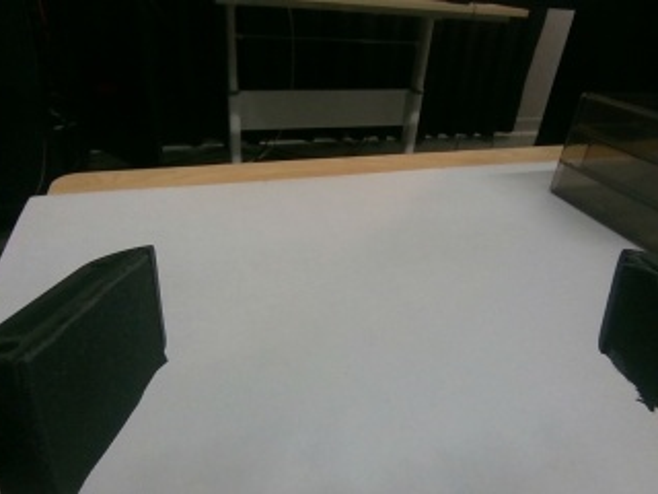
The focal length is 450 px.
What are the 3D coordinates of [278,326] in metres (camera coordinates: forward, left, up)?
(0.265, 0.030, -0.047)

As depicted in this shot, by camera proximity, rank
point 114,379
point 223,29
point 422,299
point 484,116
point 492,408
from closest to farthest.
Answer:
point 114,379 < point 492,408 < point 422,299 < point 223,29 < point 484,116

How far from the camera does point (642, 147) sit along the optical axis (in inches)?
14.35

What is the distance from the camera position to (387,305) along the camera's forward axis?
28.8cm

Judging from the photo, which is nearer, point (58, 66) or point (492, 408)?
point (492, 408)

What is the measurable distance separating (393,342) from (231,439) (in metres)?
0.105

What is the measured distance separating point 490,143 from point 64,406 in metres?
2.848

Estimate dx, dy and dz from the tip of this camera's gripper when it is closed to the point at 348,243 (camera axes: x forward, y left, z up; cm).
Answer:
(23.6, -0.3, 1.0)

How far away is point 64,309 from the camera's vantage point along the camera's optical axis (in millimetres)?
66

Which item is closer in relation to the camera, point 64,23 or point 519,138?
point 64,23

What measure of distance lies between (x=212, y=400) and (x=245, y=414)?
0.061 feet

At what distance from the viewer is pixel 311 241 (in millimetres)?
348

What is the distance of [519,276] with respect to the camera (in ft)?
1.067

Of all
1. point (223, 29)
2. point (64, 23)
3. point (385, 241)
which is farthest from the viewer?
point (64, 23)

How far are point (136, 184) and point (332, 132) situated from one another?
6.271ft

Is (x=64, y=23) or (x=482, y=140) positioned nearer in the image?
(x=64, y=23)

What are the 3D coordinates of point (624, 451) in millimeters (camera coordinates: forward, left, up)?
(206, -139, -97)

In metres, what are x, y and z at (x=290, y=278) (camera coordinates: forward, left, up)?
(0.307, 0.026, -0.022)

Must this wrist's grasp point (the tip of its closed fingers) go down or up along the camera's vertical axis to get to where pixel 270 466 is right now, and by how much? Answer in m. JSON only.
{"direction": "down", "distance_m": 0.086}

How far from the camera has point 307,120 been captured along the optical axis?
1.850 m

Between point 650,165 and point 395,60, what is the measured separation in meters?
1.973

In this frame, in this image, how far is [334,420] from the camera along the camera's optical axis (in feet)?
0.696

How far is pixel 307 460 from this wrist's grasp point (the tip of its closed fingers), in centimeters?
12.0

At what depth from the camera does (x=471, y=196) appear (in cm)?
44.0

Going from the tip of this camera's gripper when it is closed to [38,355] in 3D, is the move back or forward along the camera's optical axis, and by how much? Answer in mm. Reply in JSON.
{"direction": "back", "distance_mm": 56}

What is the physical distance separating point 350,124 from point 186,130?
821 millimetres

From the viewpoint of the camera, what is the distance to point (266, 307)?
27.9cm
